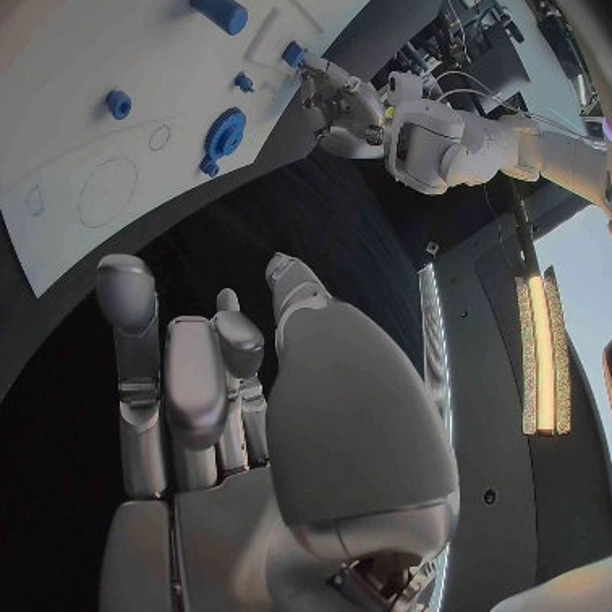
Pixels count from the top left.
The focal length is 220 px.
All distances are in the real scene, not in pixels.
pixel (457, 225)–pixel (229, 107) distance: 3.3 m
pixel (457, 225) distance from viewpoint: 2.5 m
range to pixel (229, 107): 0.2 m
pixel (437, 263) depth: 2.8 m
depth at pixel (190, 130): 0.2 m
